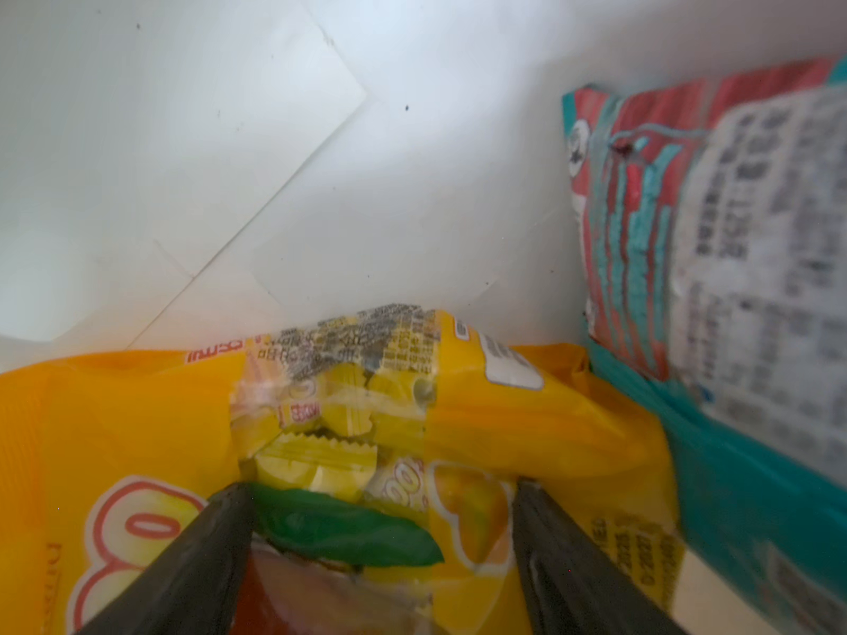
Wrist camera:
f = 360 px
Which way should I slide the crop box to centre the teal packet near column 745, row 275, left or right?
right
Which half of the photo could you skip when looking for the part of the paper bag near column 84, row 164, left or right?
right
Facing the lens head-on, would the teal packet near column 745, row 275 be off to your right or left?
left
